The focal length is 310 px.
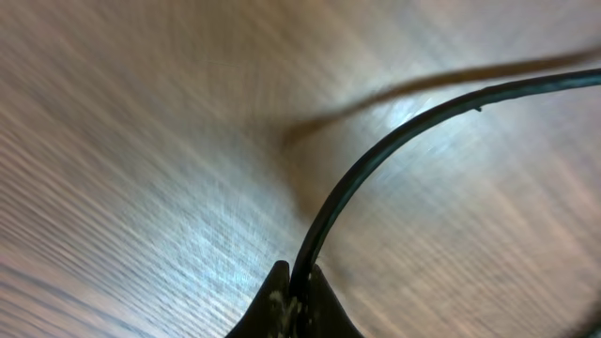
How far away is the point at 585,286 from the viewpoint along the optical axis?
129 mm

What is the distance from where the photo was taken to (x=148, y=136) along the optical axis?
11.0cm

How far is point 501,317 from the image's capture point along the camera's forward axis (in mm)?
134

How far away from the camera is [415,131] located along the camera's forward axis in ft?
0.343

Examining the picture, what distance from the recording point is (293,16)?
0.097 meters

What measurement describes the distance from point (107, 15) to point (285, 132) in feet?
0.225

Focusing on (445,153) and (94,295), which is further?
(94,295)

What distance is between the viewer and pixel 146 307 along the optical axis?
0.439 ft

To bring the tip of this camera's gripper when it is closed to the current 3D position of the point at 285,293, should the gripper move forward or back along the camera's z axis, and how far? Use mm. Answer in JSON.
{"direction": "back", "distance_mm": 22}

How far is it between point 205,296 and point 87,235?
0.054 m

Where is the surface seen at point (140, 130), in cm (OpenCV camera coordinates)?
(-5.8, -1.4, 10.9)

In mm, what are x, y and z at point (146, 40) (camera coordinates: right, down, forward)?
(-51, -43, 100)

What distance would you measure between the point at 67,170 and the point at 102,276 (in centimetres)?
4.8

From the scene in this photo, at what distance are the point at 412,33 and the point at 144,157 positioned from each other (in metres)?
0.103

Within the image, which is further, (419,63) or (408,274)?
(408,274)

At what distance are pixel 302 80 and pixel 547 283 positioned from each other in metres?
0.133

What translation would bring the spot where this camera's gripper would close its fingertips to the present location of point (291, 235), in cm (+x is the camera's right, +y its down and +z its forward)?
(-0.3, -0.8, 2.7)

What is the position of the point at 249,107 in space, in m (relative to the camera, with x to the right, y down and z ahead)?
(-0.018, -0.022, 0.106)

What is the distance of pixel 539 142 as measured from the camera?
0.359ft

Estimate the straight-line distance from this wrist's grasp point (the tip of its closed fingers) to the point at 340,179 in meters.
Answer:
0.034

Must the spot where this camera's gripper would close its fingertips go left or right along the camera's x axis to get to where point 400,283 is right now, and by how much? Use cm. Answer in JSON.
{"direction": "right", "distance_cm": 4.3}

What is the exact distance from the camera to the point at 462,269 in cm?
12.7

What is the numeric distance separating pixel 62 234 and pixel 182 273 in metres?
0.051

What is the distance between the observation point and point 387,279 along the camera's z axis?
128 mm
